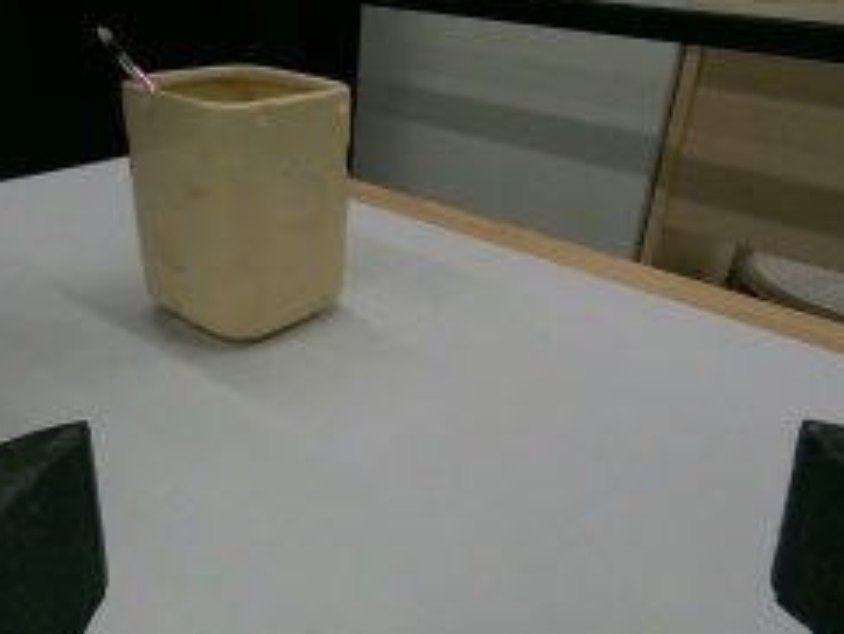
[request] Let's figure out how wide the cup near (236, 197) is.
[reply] about 95 mm
